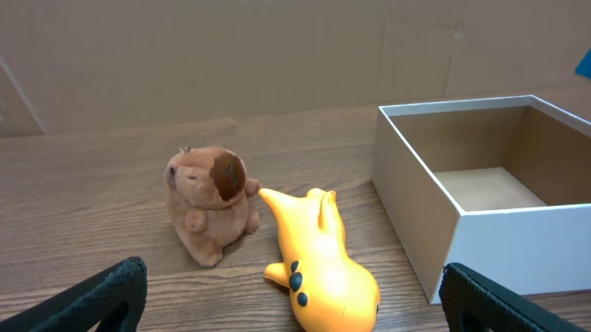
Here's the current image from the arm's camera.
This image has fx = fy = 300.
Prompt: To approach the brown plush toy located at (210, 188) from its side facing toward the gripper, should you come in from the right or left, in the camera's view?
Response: right

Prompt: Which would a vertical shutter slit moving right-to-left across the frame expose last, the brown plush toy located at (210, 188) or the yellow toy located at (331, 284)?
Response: the brown plush toy

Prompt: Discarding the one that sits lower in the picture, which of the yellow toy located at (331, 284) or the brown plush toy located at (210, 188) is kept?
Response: the brown plush toy

